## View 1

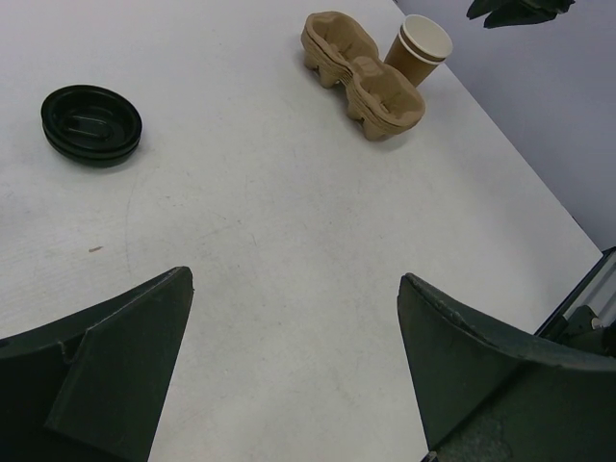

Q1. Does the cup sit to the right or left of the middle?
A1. right

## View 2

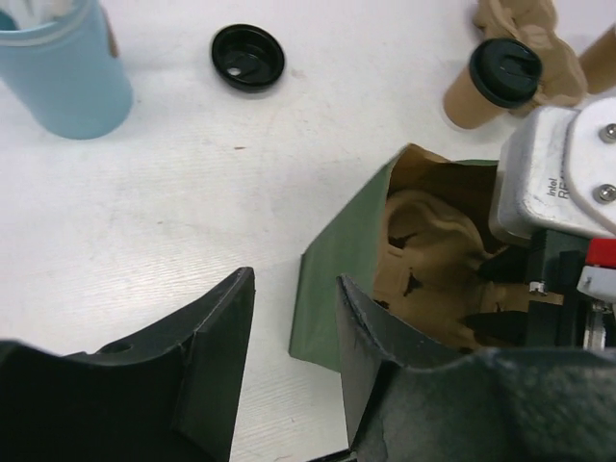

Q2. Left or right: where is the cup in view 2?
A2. right

